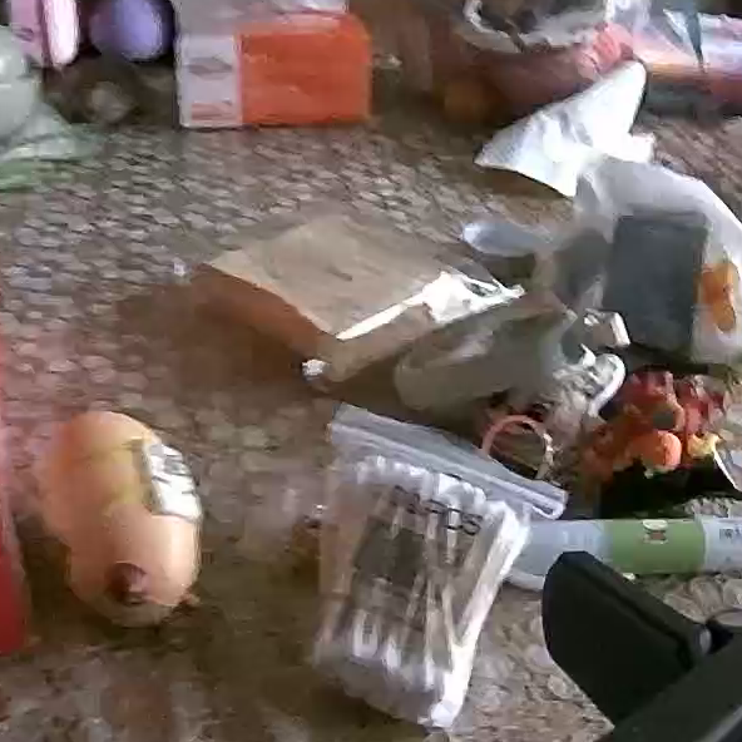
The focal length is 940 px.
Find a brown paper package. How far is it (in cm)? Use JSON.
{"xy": [354, 290], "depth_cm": 40.6}
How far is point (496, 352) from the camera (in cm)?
34.2
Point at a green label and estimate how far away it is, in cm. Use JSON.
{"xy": [689, 542], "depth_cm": 28.6}
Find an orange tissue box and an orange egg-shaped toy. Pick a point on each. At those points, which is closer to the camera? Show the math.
Orange tissue box: at (272, 65), depth ≈ 61.6 cm
Orange egg-shaped toy: at (119, 518), depth ≈ 27.6 cm
Comparison: 27.6 < 61.6
Closer to the camera: orange egg-shaped toy
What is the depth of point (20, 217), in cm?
54.9
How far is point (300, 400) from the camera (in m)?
0.388
